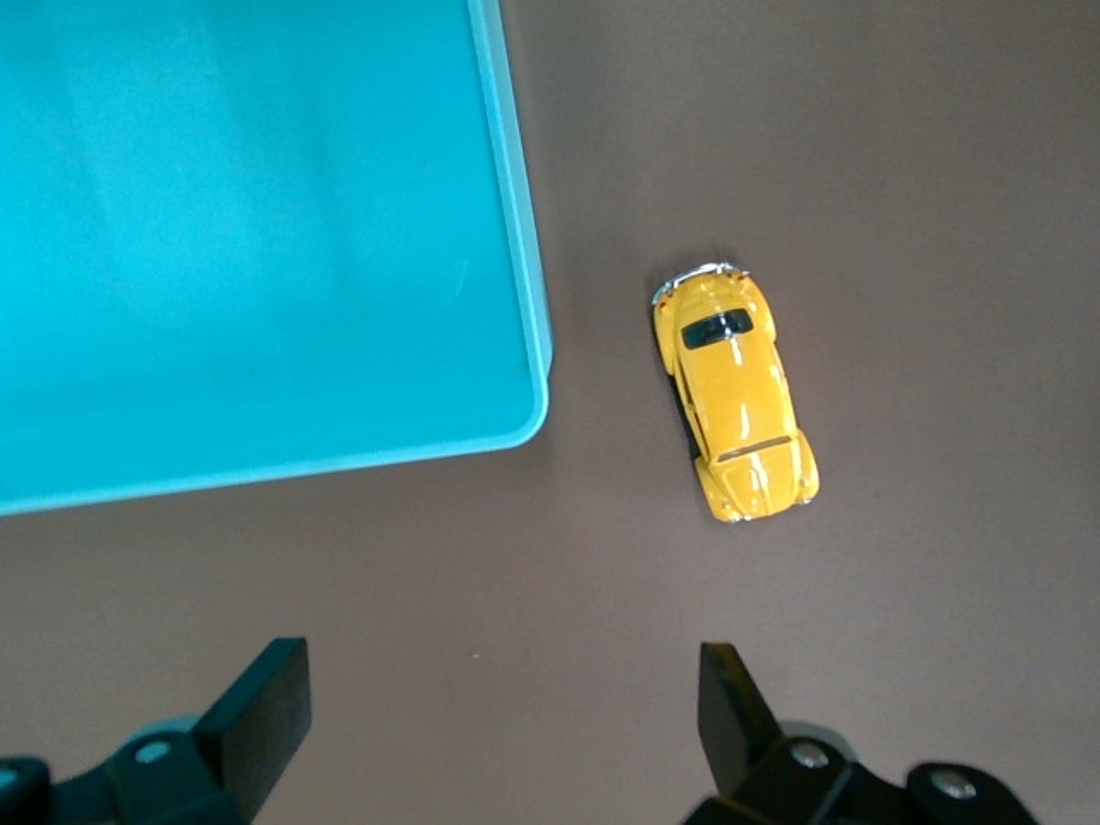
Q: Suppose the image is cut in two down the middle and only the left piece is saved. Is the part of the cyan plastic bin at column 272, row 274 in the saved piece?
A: yes
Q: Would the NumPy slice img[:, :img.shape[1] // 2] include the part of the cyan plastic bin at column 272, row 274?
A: yes
